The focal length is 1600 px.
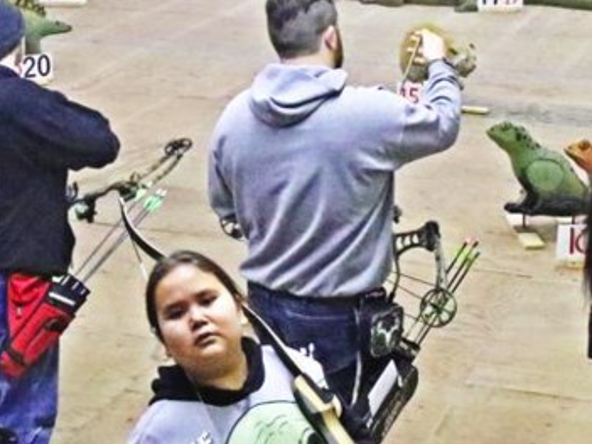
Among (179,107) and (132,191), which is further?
(179,107)

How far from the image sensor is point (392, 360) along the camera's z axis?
15.6 ft

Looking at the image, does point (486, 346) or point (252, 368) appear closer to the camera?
point (252, 368)

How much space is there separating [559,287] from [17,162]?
139 inches

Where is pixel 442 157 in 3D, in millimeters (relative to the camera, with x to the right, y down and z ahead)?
(901, -394, 9797)

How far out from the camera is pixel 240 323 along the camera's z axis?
3172mm

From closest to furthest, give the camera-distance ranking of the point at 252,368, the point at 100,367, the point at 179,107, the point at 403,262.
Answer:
the point at 252,368, the point at 100,367, the point at 403,262, the point at 179,107

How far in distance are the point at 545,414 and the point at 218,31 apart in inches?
281

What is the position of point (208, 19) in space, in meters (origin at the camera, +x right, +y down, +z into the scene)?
(-0.73, -1.69, 13.42)

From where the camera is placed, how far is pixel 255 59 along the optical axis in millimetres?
12016

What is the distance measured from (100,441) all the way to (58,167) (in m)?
1.62

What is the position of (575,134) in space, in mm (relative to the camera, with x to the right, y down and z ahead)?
(1771, -554, 10034)

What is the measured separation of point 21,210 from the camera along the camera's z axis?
5042 millimetres

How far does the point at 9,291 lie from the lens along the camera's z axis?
16.8 feet

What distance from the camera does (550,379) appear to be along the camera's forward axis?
6766mm

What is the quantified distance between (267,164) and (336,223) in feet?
0.84

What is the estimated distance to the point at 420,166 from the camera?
31.5 feet

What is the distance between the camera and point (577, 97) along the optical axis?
1091cm

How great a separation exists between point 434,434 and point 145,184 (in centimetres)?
149

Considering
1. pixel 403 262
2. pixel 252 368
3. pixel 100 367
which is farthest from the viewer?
pixel 403 262

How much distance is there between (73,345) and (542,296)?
2223 mm

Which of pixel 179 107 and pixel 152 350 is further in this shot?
pixel 179 107

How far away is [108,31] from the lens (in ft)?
42.8
